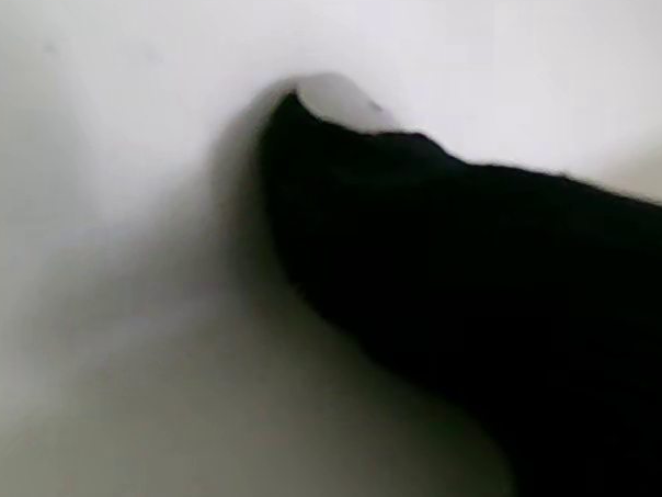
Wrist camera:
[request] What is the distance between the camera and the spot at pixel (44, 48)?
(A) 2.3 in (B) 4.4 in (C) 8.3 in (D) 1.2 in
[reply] (B) 4.4 in
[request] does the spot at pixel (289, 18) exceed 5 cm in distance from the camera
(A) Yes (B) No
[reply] (A) Yes
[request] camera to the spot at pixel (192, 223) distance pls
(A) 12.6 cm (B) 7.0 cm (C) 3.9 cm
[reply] (A) 12.6 cm
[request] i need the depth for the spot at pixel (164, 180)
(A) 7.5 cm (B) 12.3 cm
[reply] (B) 12.3 cm
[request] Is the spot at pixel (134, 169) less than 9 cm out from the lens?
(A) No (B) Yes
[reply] (A) No
